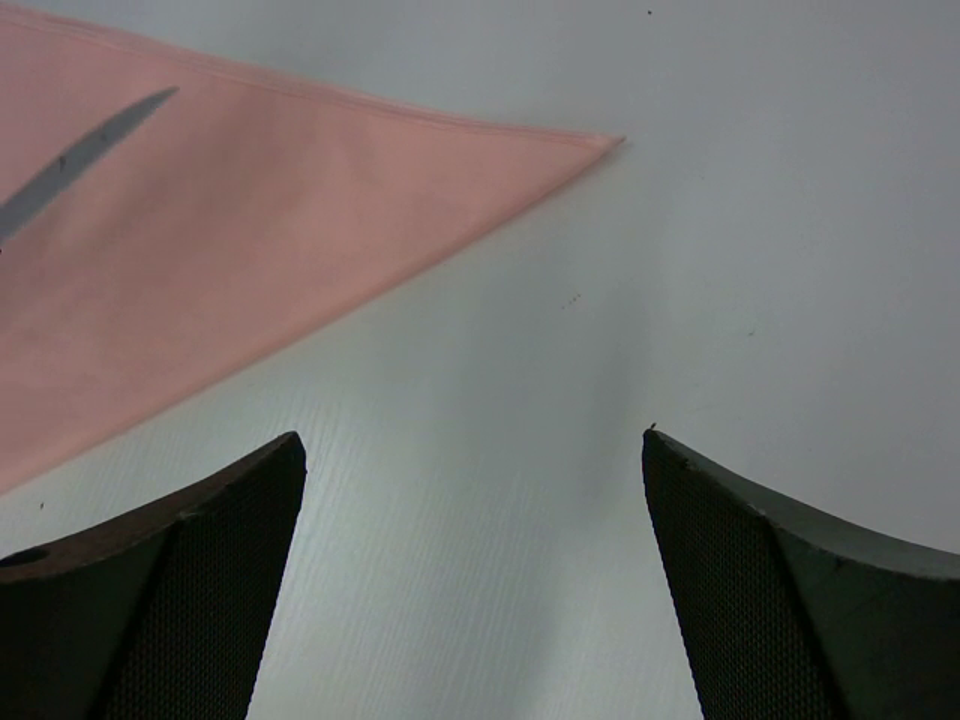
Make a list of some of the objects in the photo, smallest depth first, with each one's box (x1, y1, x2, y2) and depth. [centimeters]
1. pink cloth: [0, 4, 618, 492], 37.2 cm
2. gray knife blade: [0, 87, 177, 248], 38.7 cm

